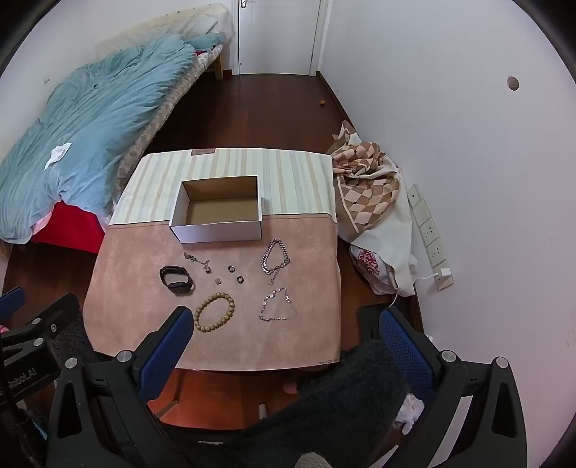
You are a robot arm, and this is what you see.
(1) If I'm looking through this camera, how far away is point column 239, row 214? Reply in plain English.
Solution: I'd say 19.2 in.
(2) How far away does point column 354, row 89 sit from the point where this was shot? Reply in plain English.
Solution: Estimated at 48.2 in.
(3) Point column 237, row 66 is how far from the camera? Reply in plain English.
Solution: Close to 70.2 in.
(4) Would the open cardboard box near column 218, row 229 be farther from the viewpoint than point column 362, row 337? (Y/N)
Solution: N
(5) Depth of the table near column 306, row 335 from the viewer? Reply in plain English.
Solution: Somewhere near 15.0 in.
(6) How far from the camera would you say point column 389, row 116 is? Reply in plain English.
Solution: The camera is 35.3 in from point column 389, row 116.
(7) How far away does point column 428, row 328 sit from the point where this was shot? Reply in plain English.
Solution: Roughly 28.1 in from the viewpoint.
